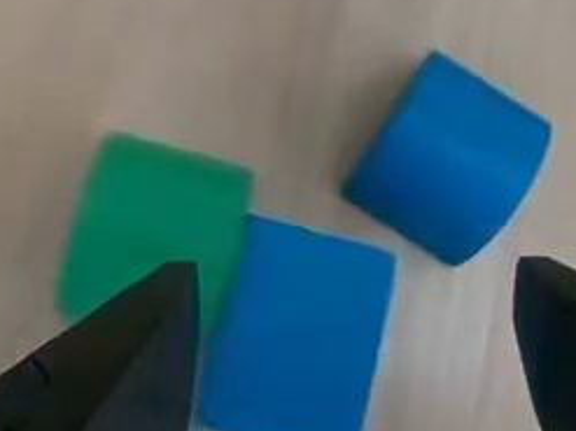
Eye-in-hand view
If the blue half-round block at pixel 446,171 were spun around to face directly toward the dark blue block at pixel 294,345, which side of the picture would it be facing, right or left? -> left
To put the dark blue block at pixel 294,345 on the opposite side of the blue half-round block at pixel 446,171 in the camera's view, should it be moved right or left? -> right
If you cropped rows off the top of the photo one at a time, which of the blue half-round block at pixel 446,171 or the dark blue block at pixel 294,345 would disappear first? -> the blue half-round block
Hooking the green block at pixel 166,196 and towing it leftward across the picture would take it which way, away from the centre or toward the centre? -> away from the centre
